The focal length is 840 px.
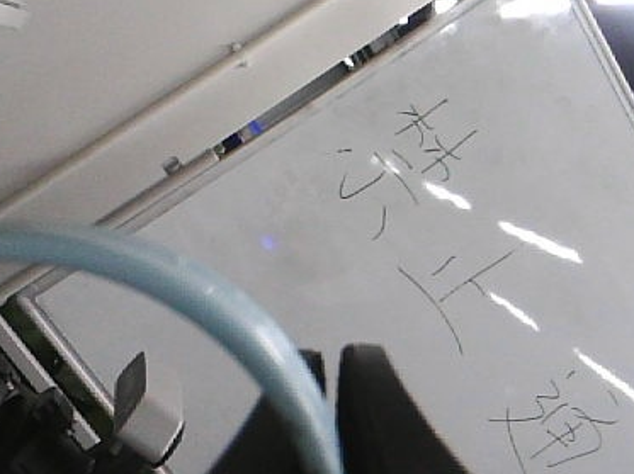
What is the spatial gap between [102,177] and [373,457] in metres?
1.35

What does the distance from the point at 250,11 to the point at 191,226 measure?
448 mm

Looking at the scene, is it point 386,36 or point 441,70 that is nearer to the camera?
point 441,70

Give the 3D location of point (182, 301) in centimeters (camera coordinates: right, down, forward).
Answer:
(-1.4, 0.7, 9.0)

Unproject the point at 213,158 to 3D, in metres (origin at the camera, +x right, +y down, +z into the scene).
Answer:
(-0.136, -0.103, 1.105)

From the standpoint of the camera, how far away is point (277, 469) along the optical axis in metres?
0.09

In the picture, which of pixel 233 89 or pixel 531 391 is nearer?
pixel 531 391

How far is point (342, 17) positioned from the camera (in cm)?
139.6

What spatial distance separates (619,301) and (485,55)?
42.0 cm

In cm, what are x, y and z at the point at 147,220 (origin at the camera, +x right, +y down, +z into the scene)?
(-22.4, -2.2, 111.4)

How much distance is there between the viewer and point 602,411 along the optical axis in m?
1.27

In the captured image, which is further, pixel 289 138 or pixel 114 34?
pixel 114 34

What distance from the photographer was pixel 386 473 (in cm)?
8.4

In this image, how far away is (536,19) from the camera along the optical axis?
114.4 centimetres

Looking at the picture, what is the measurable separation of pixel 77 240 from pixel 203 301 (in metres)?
0.01

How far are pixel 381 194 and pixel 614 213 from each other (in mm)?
350

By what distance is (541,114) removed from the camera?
3.845 ft

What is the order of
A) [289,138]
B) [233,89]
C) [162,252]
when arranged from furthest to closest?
1. [233,89]
2. [289,138]
3. [162,252]

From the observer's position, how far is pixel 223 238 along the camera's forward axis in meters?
1.13

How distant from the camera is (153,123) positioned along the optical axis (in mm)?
1381

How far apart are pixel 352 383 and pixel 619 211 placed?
3.933 ft

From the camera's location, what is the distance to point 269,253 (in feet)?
3.76

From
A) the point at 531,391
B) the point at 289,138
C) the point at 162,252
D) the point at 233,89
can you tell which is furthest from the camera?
the point at 233,89
